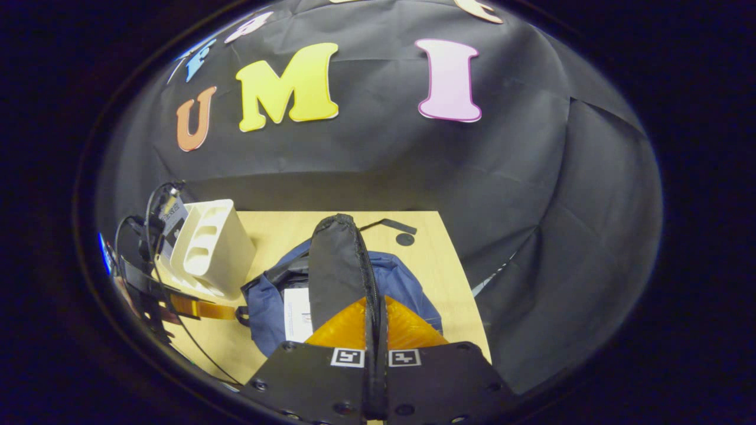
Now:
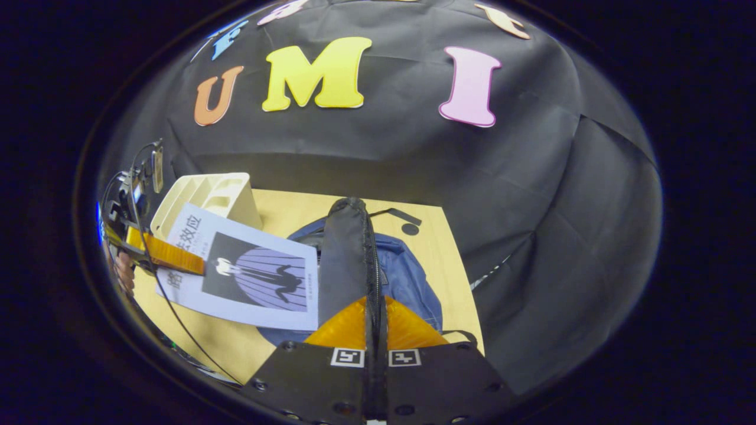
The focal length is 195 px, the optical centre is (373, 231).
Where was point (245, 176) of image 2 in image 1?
[230, 202]
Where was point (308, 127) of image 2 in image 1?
[286, 144]
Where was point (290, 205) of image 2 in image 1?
[281, 225]
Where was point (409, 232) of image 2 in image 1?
[404, 243]
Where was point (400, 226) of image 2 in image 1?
[394, 238]
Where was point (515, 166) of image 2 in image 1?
[510, 160]
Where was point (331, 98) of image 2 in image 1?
[305, 111]
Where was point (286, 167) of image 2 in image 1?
[273, 186]
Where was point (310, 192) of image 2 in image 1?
[300, 210]
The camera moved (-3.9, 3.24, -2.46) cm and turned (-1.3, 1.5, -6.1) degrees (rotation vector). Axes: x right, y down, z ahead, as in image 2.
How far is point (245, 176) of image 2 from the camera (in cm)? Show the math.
In image 1: (230, 202)
Lens distortion: too large to triangulate
Depth by eye ≈ 43.3 cm
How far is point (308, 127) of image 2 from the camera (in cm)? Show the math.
In image 1: (286, 144)
Lens distortion: too large to triangulate
Depth by eye ≈ 53.3 cm
